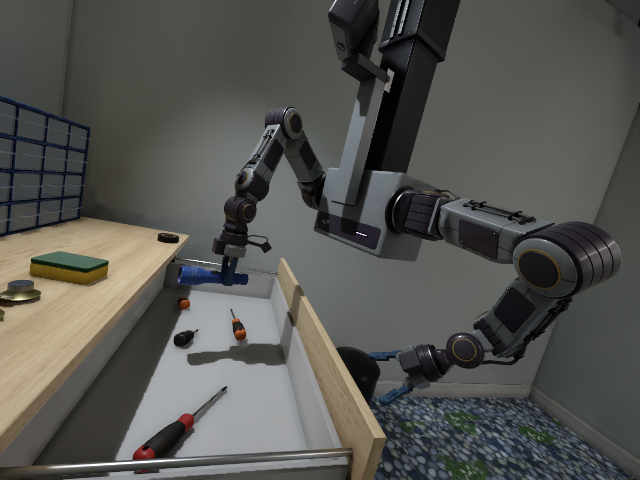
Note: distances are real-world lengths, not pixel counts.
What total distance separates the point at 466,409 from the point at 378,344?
0.760 m

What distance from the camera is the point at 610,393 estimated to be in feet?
5.382

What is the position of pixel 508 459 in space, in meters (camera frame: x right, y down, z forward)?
(0.965, 1.123, 1.400)

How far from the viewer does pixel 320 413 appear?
18.92 inches

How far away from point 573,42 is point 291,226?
188.2cm

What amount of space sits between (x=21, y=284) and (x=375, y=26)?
82.7cm

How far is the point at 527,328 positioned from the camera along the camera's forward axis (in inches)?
16.55

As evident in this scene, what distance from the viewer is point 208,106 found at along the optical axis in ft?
3.630

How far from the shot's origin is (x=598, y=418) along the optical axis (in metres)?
1.669

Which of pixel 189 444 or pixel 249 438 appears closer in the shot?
pixel 189 444

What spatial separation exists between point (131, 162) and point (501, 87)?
1.824 meters

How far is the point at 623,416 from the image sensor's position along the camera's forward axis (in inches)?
61.94

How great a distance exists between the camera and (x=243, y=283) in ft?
2.354

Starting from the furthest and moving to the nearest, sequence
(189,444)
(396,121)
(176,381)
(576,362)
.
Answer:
(576,362) > (396,121) > (176,381) > (189,444)

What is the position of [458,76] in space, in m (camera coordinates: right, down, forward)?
(0.698, -0.825, 1.379)

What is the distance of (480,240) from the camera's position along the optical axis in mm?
446

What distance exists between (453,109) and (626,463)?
2170mm

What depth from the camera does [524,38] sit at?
1439 mm

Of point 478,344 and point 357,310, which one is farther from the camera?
point 357,310

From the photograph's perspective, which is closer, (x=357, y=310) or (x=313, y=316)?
(x=313, y=316)

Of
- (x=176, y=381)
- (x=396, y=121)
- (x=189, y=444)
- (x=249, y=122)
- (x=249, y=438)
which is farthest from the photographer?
(x=249, y=122)

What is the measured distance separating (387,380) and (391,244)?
1315mm

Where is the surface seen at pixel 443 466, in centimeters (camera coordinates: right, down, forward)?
(57.1, 104.6, 126.4)
